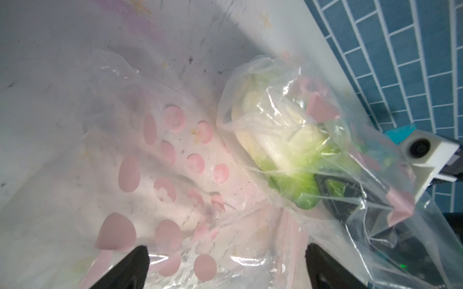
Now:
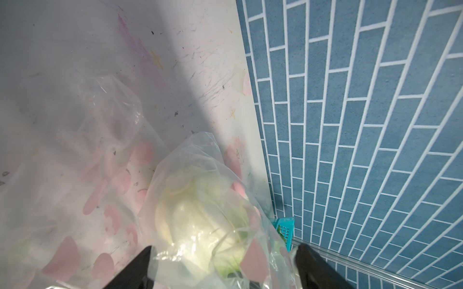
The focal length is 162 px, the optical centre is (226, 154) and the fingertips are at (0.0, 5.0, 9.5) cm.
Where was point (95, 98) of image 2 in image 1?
[102, 83]
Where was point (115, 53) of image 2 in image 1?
[94, 25]
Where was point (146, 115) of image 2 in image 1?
[159, 78]
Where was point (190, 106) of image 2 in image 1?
[203, 42]
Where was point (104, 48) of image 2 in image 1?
[82, 25]
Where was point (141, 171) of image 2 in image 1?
[181, 138]
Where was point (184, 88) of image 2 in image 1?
[186, 22]
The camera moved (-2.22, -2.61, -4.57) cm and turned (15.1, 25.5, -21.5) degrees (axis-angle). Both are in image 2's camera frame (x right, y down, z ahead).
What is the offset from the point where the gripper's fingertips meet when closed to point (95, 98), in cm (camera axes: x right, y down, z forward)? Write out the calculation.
In image 1: (102, 83)
Lens distortion: small
With the camera's turn undone = (102, 83) rotated by (-15.1, -25.5, 21.5) degrees = (10, 35)
Shift in x = 10 - 95 = -85 px
Pixels from centre = 10 - 226 = -216 px
Depth = (focal length * move right - pixels from centre * move ahead) / shift = (162 * (-2.22) - (-216) * (-4.57)) / (-85) = (-359.64 - 987.12) / (-85) = -1346.76 / (-85) = 15.8 cm
Right of the camera: about -12.7 cm
Down from the camera: about -5.2 cm
Offset = (right, down, depth) - fingertips = (-12.7, -5.2, 15.8) - (0.0, 5.0, 9.5) = (-12.7, -10.2, 6.3) cm
Between the fingers? no
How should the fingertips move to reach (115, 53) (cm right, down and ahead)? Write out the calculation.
In image 1: (94, 25)
Lens distortion: small
With the camera's turn undone = (94, 25) rotated by (-15.1, -25.5, 21.5) degrees = (49, -18)
Shift in y = -18 - 53 = -71 px
Pixels from centre = -18 - 154 = -172 px
Depth = (focal length * move down - pixels from centre * move ahead) / shift = (162 * (-2.61) - (-172) * (-4.57)) / (-71) = (-422.82 - 786.04) / (-71) = -1208.86 / (-71) = 17.0 cm
Right of the camera: about -11.6 cm
Down from the camera: about -10.0 cm
Offset = (right, down, depth) - fingertips = (-11.6, -10.0, 17.0) - (0.0, 5.0, 9.5) = (-11.6, -15.0, 7.5) cm
Between the fingers? no
